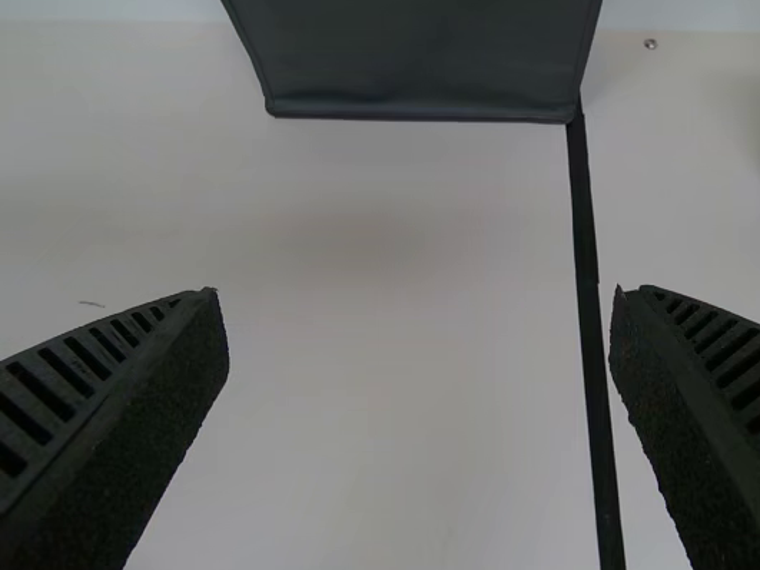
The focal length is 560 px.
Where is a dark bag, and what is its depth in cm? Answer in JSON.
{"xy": [364, 20], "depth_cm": 43.7}
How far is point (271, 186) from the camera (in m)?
0.497
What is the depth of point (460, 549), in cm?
38.2
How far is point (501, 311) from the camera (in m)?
0.454
